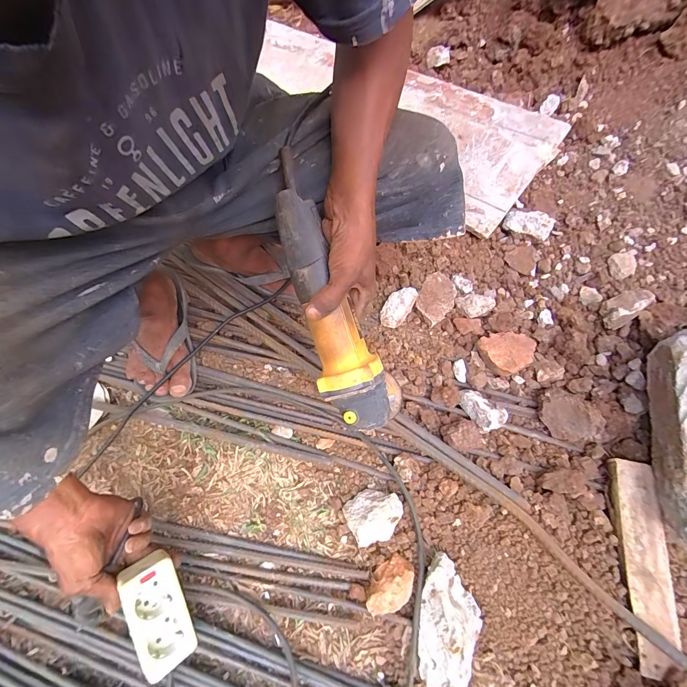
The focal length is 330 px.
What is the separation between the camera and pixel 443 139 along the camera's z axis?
0.337m

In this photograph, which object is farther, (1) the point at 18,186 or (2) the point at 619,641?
(2) the point at 619,641

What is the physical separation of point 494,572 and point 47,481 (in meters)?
0.511

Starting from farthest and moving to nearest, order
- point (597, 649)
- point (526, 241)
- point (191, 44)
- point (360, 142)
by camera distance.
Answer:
point (526, 241), point (597, 649), point (360, 142), point (191, 44)

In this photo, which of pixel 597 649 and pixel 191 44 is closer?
pixel 191 44

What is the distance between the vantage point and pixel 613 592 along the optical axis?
16.78 inches

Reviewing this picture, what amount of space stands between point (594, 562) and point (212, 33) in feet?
2.275

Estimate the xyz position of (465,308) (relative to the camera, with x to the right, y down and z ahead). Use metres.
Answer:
(0.228, -0.066, 0.609)

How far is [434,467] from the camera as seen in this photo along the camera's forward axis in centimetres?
50.3

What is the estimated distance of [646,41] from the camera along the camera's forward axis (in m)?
0.623

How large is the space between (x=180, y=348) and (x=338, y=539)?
1.263 feet

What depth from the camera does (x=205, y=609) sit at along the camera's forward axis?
16.85 inches

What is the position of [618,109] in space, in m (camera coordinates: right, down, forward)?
(0.539, -0.459, 0.639)

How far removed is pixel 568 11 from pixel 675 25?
0.194 m

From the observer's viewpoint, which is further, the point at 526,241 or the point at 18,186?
the point at 526,241

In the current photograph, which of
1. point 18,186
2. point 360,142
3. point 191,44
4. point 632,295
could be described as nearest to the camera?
point 18,186

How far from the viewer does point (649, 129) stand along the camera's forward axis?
0.615 meters

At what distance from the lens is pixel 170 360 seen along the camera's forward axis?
20.73 inches

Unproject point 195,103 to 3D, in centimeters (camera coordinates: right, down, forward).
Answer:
(-11.1, -18.0, 24.5)

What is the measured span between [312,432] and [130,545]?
0.265 metres

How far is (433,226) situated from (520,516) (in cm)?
40.7

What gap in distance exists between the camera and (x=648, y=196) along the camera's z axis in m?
0.599

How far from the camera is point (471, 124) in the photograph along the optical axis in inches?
27.20
